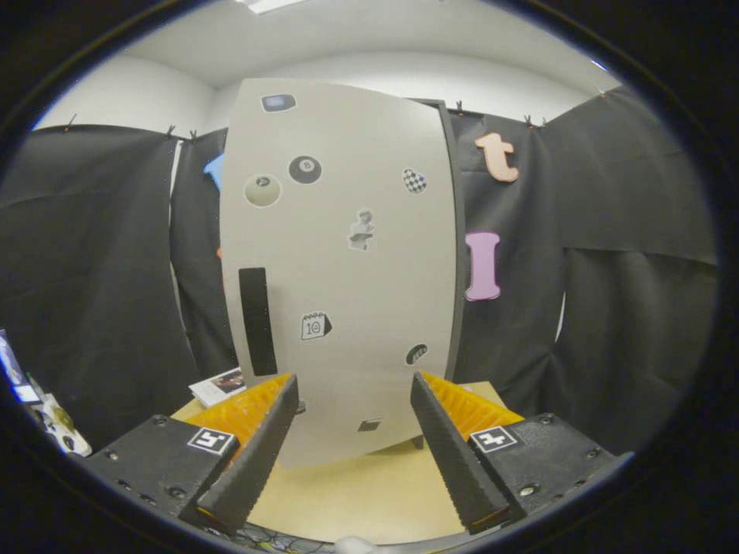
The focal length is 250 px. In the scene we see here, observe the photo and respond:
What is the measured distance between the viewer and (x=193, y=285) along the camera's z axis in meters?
1.001

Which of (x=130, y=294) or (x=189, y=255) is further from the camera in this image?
(x=189, y=255)

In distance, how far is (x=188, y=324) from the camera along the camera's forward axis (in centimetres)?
102.3

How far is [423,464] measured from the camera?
445 millimetres

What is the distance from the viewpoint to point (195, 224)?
969mm

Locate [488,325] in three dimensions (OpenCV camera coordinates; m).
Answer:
(0.540, 0.240, 1.031)

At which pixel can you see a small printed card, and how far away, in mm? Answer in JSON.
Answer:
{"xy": [218, 386], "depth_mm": 670}

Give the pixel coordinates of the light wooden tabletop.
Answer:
(347, 493)

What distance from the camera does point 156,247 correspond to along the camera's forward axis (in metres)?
0.833

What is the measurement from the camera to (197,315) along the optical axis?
3.381 feet

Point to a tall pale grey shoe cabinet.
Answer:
(347, 253)

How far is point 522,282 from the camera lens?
99.6cm

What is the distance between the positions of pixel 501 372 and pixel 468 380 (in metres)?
0.181

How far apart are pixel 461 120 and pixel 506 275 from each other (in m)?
0.872

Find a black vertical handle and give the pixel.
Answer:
(257, 318)

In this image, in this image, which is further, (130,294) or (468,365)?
(468,365)

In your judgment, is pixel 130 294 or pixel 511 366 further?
pixel 511 366

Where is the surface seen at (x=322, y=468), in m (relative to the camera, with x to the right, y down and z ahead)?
(-0.103, 0.541, 0.440)

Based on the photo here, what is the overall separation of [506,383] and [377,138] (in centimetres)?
132.0

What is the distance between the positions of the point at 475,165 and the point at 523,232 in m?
0.400

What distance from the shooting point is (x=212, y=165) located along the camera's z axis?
0.914 meters
